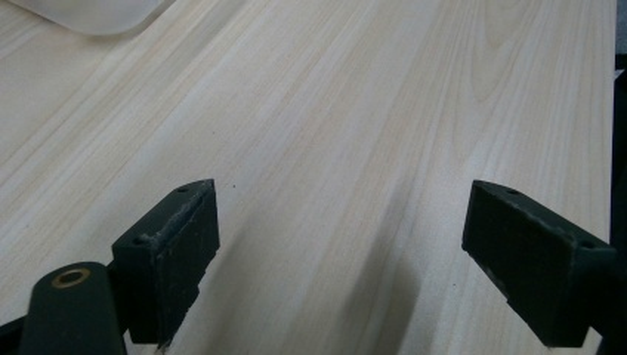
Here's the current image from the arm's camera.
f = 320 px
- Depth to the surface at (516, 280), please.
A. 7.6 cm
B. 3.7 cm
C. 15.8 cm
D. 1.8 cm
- A. 7.6 cm
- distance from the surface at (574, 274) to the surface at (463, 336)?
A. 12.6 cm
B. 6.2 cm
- B. 6.2 cm
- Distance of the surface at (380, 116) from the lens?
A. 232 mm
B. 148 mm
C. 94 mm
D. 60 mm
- B. 148 mm
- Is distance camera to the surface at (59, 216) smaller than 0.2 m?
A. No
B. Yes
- B. Yes
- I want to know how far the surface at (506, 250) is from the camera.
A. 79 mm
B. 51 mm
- A. 79 mm
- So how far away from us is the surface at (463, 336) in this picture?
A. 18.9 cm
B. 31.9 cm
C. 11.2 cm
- C. 11.2 cm
